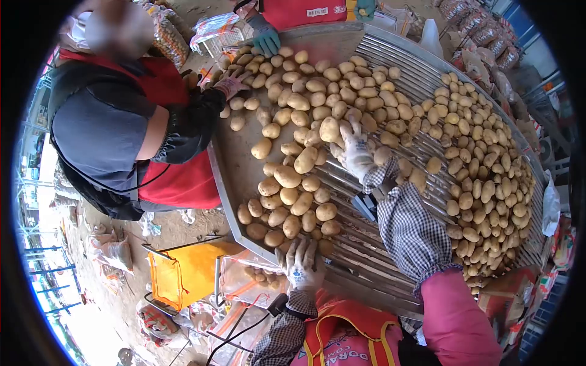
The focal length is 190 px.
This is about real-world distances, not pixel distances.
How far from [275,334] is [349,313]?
16.8 cm

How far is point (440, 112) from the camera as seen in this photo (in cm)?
47.8

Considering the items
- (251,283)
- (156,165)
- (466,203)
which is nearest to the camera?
(156,165)

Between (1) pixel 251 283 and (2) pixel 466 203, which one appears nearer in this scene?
(2) pixel 466 203

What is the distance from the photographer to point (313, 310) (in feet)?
1.25

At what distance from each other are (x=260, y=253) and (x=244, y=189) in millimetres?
199

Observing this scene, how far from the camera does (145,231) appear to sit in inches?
52.85

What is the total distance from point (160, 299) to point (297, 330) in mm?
782

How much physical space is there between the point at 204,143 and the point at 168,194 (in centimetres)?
22.3

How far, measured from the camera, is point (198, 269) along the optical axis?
0.95 metres

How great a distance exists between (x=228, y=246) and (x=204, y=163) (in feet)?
2.17

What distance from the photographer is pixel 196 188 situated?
1.889ft

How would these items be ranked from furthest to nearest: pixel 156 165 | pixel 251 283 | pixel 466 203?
pixel 251 283, pixel 466 203, pixel 156 165

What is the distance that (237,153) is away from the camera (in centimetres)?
56.6

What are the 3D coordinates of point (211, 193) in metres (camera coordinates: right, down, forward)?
(-0.340, 0.029, 0.672)

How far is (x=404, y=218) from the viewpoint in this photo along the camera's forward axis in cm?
30.2

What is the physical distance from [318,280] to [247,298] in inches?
14.97

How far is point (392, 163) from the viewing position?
0.36 meters

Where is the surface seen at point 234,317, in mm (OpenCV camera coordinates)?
(-344, 701, 768)

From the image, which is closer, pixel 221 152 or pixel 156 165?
pixel 156 165

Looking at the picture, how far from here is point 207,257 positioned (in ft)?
3.24

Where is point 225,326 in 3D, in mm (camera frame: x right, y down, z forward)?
(-368, 701, 678)

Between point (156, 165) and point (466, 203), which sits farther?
point (466, 203)
